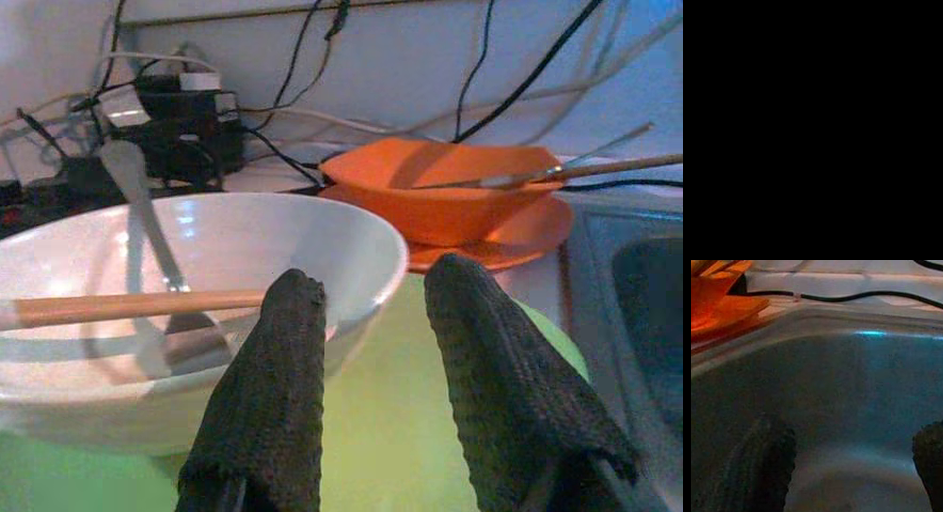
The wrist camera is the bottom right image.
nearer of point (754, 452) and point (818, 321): point (754, 452)
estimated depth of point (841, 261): 0.45 meters
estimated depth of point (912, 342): 0.34 meters
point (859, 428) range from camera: 0.39 meters
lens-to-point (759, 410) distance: 0.33 meters
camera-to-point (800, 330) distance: 0.37 meters
